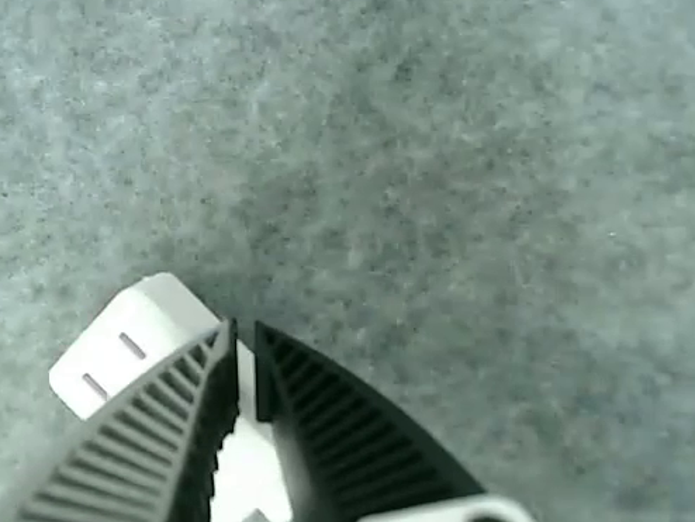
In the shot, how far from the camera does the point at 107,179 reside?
0.137 meters

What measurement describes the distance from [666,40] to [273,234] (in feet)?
0.280

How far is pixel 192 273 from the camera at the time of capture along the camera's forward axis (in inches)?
5.43

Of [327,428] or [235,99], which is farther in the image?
[235,99]

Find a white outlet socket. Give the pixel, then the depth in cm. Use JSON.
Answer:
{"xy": [124, 348], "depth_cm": 12.8}

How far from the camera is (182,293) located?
0.134 metres

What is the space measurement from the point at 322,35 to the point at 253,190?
0.115ft

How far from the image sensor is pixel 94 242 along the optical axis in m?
0.139

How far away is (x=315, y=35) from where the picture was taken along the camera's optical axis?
0.130 m

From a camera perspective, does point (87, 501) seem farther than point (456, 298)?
No

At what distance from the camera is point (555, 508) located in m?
0.141

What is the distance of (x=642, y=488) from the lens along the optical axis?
5.51 inches

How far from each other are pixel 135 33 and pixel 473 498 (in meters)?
0.110

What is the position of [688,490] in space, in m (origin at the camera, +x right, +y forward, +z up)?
(0.070, 0.140, -0.047)

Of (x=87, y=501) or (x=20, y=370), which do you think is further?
(x=20, y=370)

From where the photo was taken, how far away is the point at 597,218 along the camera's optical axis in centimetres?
13.2

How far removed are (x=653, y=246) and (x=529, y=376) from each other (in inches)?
1.39

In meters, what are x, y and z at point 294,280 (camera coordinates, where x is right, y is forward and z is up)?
(-0.011, 0.137, -0.004)
